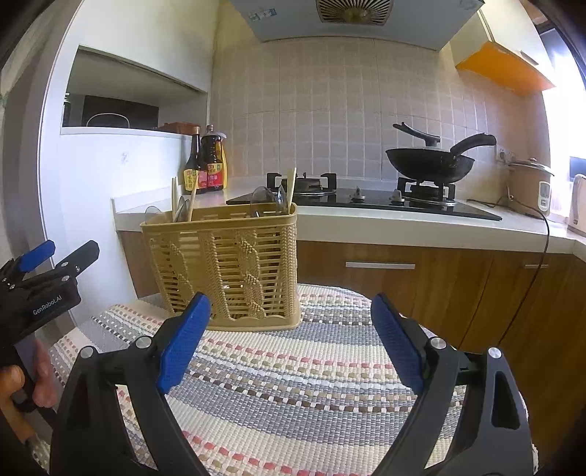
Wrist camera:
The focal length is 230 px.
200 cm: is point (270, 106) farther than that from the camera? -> No.
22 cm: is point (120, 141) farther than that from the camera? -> Yes.
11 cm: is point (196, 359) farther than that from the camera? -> Yes.
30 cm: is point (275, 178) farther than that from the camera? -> Yes.
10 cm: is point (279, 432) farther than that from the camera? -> Yes.
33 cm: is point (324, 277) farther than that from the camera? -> Yes.
